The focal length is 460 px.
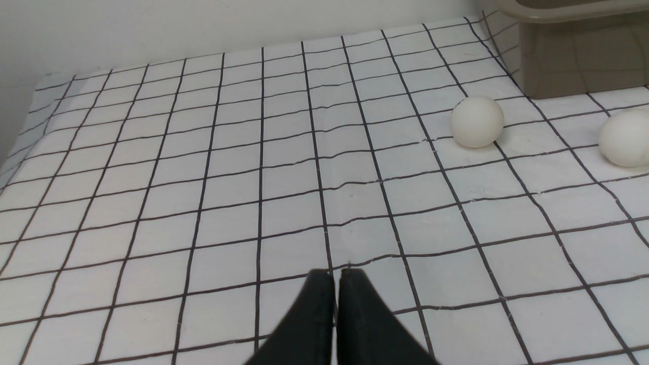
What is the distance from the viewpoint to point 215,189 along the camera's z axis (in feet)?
1.210

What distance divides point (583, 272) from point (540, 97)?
18.3 cm

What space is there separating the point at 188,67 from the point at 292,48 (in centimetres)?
12.3

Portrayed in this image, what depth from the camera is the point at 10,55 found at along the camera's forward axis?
548 millimetres

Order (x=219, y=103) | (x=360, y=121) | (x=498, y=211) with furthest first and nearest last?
1. (x=219, y=103)
2. (x=360, y=121)
3. (x=498, y=211)

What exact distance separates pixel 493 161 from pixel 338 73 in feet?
0.663

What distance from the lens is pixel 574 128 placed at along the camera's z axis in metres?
0.365

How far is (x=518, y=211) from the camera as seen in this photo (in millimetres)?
309

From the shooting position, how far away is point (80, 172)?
0.411m

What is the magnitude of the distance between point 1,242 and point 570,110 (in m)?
0.465

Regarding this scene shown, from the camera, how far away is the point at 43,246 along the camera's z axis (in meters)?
0.344

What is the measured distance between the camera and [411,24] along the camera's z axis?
54.6 cm

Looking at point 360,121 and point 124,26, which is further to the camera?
point 124,26

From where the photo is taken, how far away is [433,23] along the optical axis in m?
0.540

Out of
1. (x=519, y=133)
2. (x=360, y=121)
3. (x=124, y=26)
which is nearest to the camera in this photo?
(x=519, y=133)

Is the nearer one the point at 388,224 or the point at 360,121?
the point at 388,224

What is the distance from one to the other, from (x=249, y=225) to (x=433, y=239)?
0.427 ft

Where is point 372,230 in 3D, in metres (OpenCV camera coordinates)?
(0.033, 0.033, 0.314)

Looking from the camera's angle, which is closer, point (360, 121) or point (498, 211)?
point (498, 211)

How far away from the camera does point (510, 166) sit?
0.343m

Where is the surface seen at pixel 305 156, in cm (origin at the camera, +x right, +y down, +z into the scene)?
(-1.6, -2.2, 38.5)

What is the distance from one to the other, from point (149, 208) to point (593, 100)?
0.375m

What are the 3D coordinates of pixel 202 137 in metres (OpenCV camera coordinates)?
(-0.114, -0.042, 0.428)
